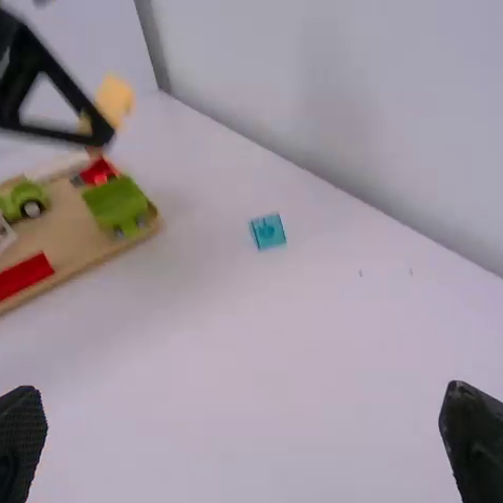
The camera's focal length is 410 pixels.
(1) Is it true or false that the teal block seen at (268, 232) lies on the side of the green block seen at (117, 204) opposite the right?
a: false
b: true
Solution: a
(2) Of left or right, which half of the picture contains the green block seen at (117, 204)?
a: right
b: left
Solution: b
